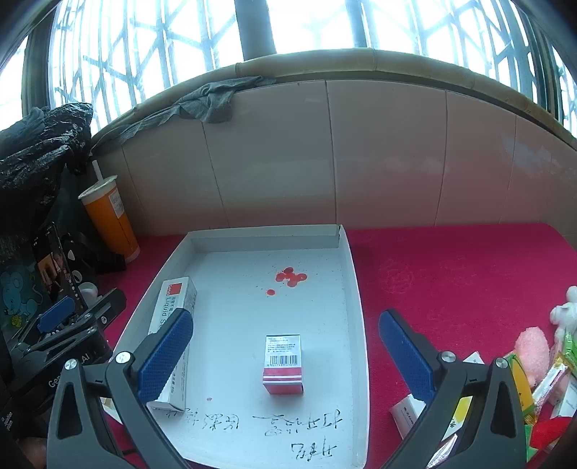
Tell me how far into the scene the tray floor at (252, 307) sits, measured from the camera. (Unit: cm) Digits only.
26.5

The small red-and-white box at (283, 362): more than 42cm from the lens or not? (Y/N)
N.

For this image, determine the depth of the red worktop at (450, 274). (Unit: cm) Digits only.
25.5

I want to know how far the surface at (199, 216) is from the camera. (Unit: cm) Digits only.
40.5

